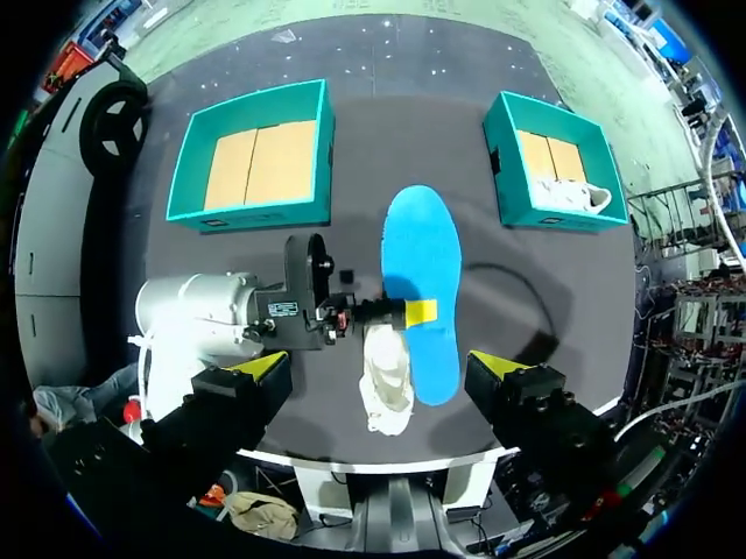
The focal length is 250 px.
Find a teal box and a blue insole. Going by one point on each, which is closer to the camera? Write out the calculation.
Teal box: at (514, 113), depth ≈ 46.9 cm
Blue insole: at (421, 249), depth ≈ 25.5 cm
Compare the depths: 25.5 < 46.9
Closer to the camera: blue insole
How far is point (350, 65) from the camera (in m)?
0.558
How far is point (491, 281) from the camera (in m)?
0.520
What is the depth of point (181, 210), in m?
0.443
